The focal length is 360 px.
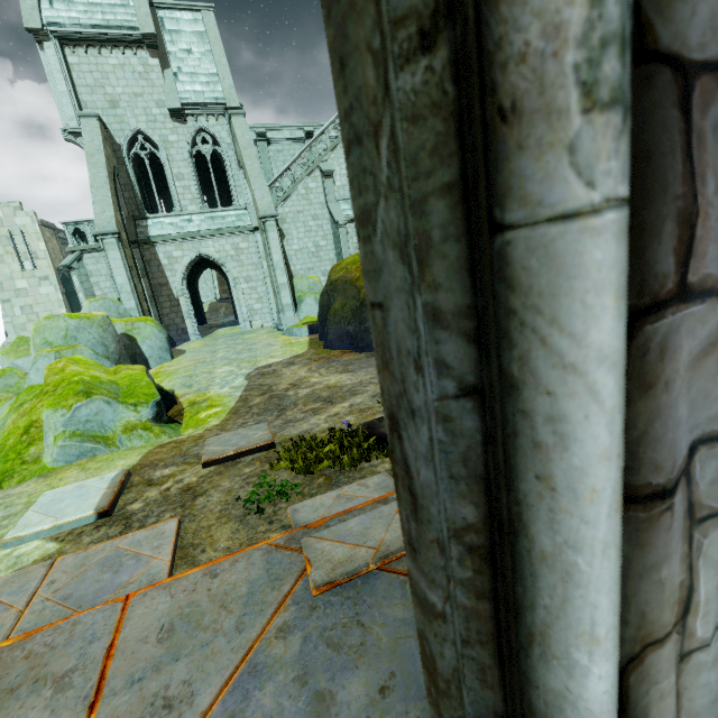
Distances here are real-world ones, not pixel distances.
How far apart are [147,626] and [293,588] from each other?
3.24 ft

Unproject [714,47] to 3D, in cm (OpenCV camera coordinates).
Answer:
(32, -28, 32)

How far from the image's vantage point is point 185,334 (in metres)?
21.1

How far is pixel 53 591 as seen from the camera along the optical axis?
3.07 meters

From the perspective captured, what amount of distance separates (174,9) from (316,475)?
28718mm

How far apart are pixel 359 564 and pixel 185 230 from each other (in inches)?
854

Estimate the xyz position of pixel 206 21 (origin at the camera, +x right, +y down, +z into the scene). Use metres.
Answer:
(-8.83, -19.57, 20.84)

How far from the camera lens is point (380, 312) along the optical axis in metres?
0.38

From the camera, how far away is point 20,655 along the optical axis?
2365mm

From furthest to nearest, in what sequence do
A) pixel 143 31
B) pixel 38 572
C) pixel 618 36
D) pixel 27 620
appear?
pixel 143 31 > pixel 38 572 > pixel 27 620 > pixel 618 36

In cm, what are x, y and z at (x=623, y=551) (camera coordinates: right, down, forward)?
(30, 22, 41)

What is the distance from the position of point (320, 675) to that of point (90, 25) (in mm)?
26878

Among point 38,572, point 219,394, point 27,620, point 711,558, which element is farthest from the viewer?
point 219,394

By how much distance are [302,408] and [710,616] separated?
22.8 feet

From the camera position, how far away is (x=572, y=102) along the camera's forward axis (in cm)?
25

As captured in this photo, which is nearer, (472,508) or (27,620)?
(472,508)

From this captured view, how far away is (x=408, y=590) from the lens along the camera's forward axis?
7.79ft

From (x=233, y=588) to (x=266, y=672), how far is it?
724 mm

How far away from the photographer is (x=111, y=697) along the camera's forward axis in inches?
79.5

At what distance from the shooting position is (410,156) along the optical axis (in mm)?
323

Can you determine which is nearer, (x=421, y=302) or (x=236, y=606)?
(x=421, y=302)

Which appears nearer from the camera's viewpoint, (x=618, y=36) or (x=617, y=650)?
(x=618, y=36)

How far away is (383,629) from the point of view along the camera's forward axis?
2.15 meters
